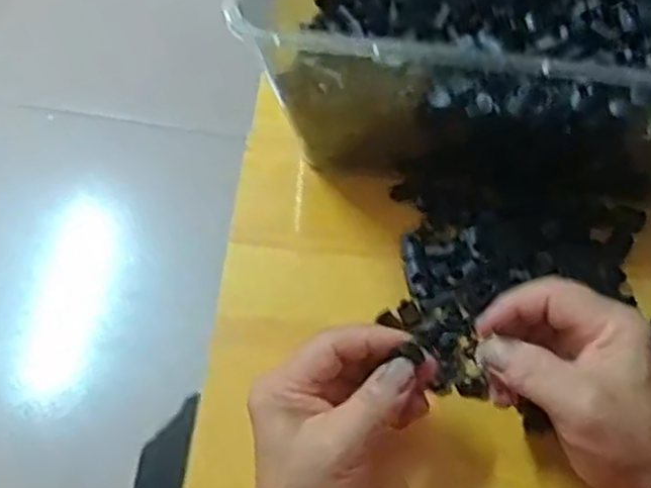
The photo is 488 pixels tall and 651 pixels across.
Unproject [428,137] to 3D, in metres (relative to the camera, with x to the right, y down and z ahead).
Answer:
(0.066, -0.064, 0.486)

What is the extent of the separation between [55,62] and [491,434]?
41.23 inches

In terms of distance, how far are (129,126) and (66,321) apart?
0.325m

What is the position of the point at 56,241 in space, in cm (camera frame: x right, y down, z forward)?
(-39.3, 0.2, 125.3)

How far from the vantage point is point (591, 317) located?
0.352 metres

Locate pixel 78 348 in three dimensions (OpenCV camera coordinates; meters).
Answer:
(-0.355, 0.158, 1.214)

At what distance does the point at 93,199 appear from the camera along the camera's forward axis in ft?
4.231

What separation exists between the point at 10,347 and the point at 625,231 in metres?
0.945

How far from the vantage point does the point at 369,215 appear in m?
0.492

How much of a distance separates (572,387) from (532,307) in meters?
0.048

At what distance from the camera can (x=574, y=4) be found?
48.7 centimetres

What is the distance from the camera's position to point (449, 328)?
0.454 m

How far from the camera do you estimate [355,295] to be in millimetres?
469

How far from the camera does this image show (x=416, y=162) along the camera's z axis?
488 mm

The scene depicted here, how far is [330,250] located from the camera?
48.9 centimetres

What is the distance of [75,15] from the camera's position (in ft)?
4.255
